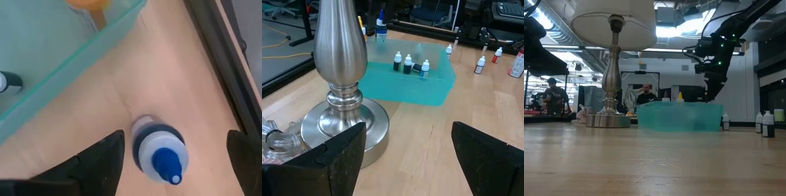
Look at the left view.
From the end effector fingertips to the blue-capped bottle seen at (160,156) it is 1.3 centimetres.
